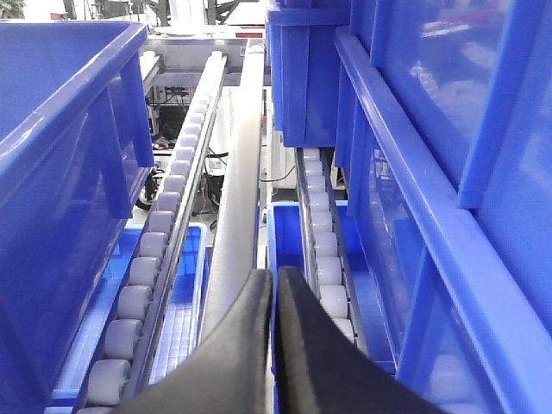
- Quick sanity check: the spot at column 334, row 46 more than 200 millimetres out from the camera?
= yes
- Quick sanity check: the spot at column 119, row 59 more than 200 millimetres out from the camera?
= yes
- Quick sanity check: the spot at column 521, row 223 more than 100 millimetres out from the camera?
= yes
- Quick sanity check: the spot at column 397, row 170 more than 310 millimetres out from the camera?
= no
